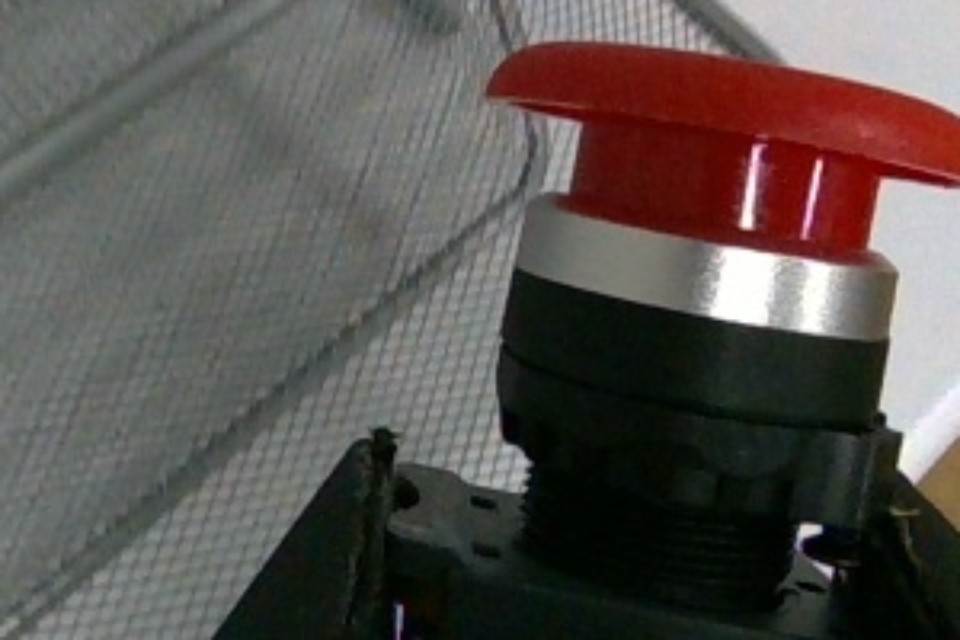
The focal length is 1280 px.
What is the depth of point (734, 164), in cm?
8.6
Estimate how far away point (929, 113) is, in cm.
8.6
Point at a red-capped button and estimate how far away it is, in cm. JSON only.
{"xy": [718, 148], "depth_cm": 8.6}
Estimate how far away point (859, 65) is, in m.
0.403
